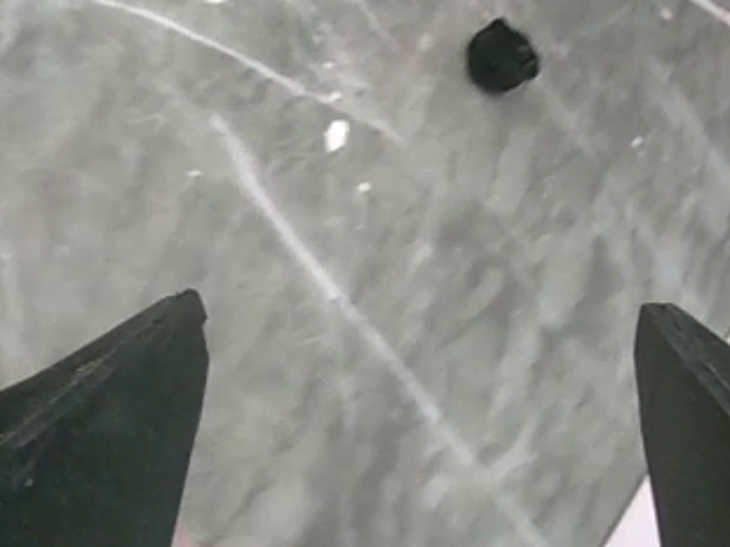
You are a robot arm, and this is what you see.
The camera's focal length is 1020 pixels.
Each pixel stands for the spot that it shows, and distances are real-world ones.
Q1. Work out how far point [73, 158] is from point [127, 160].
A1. 13mm.

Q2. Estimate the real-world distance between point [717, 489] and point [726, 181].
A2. 196mm.

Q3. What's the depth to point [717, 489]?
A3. 98mm.

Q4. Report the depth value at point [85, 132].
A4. 267mm.

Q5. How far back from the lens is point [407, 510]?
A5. 278mm.

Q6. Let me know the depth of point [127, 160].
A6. 268mm.

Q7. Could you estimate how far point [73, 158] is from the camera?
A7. 267mm.

